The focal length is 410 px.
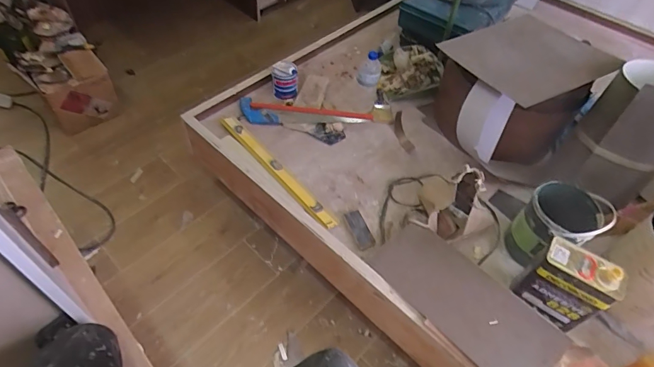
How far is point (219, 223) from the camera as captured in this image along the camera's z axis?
152.6 centimetres

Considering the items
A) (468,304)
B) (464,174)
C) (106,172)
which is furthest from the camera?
(106,172)

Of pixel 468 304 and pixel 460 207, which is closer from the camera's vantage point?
pixel 468 304

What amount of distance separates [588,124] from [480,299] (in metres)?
0.598

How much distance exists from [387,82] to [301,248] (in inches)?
28.62

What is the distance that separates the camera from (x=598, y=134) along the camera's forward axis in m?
1.133

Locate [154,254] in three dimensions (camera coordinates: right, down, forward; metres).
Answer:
(-0.604, 0.244, 1.424)

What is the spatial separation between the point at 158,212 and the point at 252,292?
46.0 centimetres

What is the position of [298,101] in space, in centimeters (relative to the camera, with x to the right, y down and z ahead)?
(-10.4, -29.8, 145.2)

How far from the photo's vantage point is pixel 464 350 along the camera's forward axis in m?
0.981

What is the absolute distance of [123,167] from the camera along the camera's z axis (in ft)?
4.986

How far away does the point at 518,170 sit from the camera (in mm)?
1361

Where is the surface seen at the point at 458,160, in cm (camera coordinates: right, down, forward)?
(45.5, -8.1, 143.1)

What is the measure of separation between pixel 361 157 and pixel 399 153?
0.427ft

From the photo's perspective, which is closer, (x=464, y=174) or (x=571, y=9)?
(x=464, y=174)

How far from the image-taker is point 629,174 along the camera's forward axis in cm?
114.7

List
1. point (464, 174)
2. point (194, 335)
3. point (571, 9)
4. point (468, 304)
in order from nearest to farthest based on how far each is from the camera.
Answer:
point (468, 304) → point (464, 174) → point (194, 335) → point (571, 9)

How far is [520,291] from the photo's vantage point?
1085mm

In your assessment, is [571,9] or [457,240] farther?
[571,9]

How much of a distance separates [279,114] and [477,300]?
833 millimetres

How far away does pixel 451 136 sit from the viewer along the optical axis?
1464 mm

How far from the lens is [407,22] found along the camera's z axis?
1610 millimetres

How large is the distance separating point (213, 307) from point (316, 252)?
44.1 centimetres
